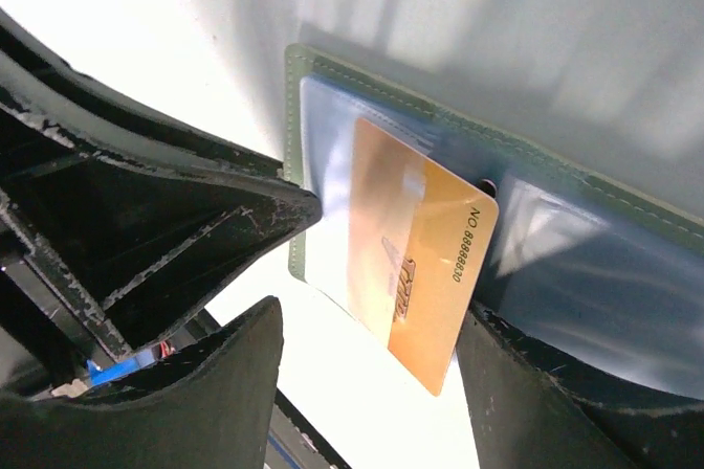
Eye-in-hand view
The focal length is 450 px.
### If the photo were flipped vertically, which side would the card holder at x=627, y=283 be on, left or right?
right

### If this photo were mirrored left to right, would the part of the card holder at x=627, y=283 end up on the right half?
no

